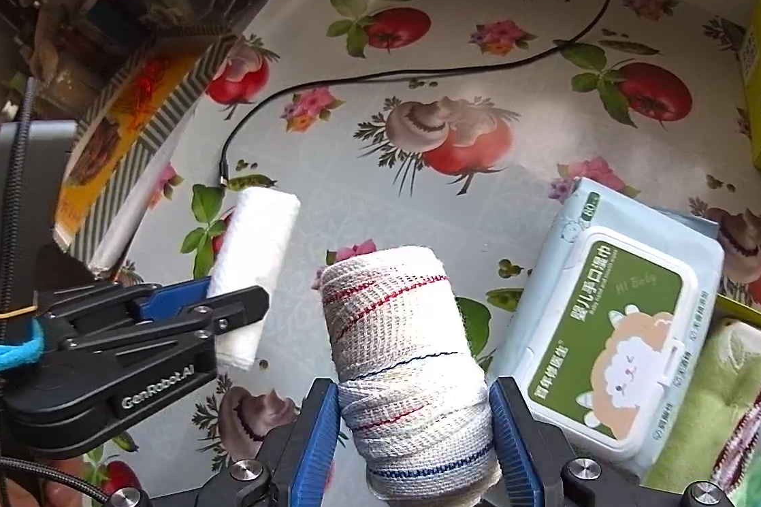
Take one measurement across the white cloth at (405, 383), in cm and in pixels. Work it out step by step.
Actual size: about 4.1 cm
Endpoints: (339, 397), (480, 369)
Apparent size = sqrt((480 - 339)^2 + (397 - 369)^2) = 144 px
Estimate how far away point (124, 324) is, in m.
0.178
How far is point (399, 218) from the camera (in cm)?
28.2
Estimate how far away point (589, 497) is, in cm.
6.8
